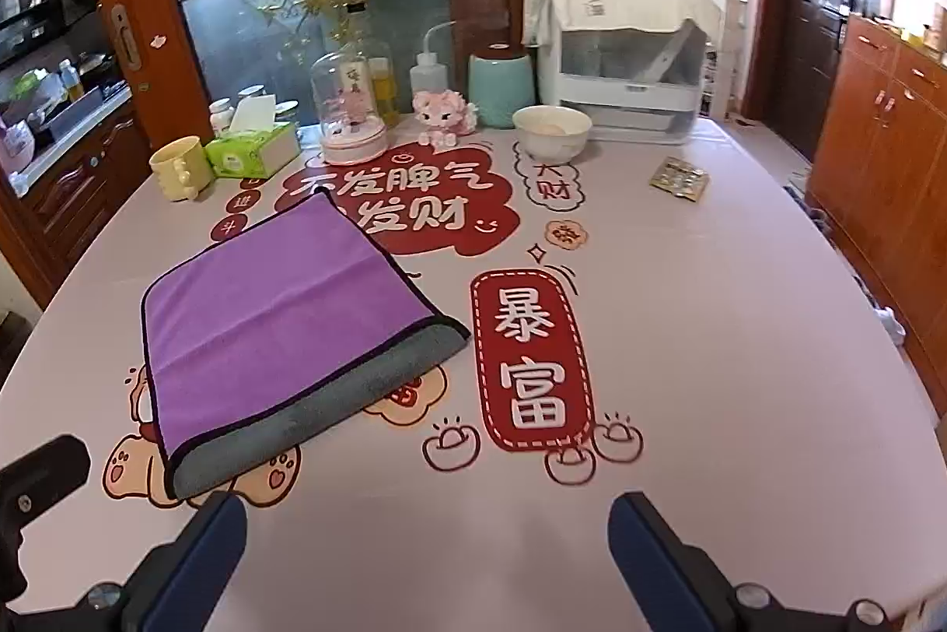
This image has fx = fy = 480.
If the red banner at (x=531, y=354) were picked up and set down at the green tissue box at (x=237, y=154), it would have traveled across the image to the left.
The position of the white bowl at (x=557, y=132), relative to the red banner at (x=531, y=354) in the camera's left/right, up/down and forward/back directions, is 9.0 cm right, 31.5 cm up and 18.2 cm forward.
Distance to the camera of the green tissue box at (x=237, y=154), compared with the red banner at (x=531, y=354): farther.
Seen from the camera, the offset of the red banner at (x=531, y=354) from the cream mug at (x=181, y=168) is 47.4 cm right, 29.3 cm down and 20.8 cm back.
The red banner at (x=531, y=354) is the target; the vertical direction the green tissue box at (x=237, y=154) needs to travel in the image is down.
